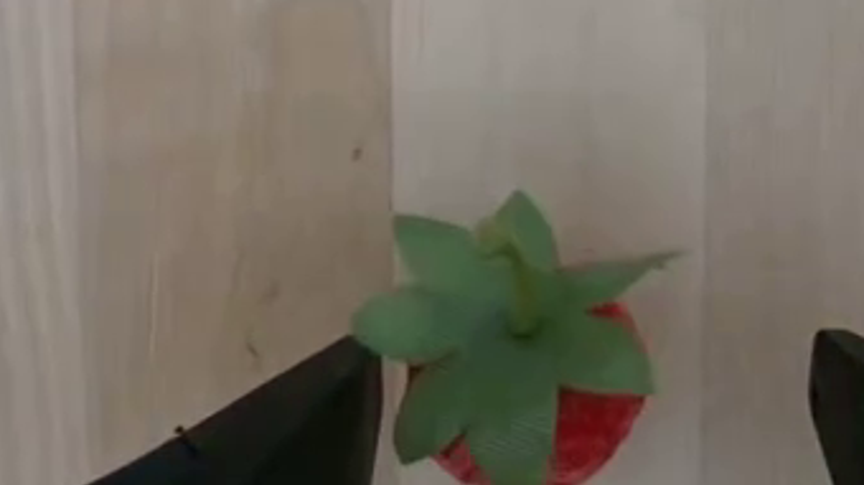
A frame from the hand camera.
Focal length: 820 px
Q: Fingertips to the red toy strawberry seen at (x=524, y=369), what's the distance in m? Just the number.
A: 0.011
